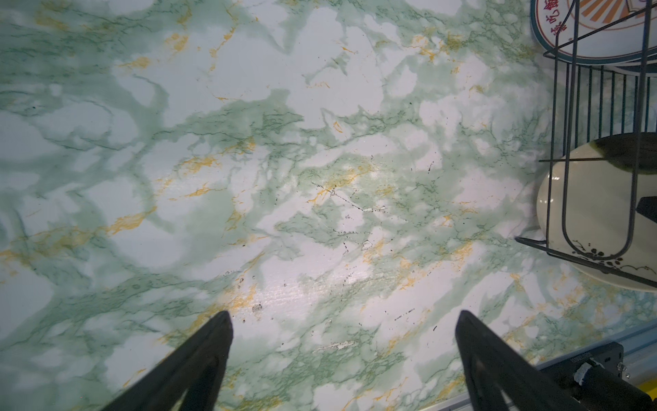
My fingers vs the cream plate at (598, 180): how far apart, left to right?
0.341 m to the right
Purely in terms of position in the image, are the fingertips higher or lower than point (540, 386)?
higher
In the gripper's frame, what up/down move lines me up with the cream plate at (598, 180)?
0.035 m down
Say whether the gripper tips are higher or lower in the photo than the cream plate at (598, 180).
lower
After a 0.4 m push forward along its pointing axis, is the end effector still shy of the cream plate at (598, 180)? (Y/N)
N
